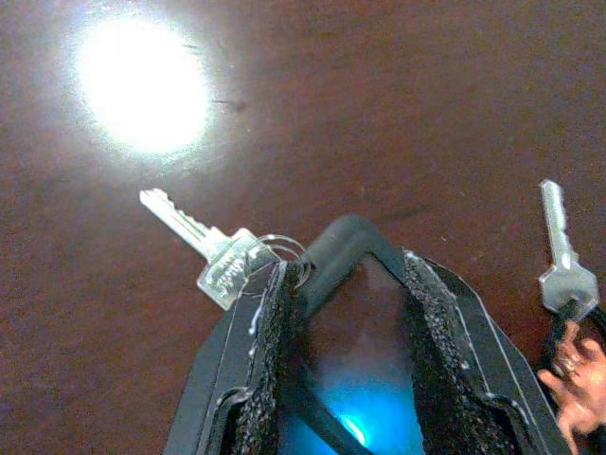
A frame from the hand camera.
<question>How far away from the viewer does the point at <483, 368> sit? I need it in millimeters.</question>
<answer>About 68 mm from the camera.</answer>
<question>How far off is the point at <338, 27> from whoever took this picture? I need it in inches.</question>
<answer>That's 5.1 in.</answer>
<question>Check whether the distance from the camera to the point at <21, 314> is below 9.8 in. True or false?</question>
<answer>true</answer>
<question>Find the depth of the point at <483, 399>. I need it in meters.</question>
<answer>It's 0.064 m away.</answer>
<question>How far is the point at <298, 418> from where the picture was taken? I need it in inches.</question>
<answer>Somewhere near 4.2 in.</answer>
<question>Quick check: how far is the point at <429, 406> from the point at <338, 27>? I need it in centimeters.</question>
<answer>Around 11.8 cm, point to point.</answer>
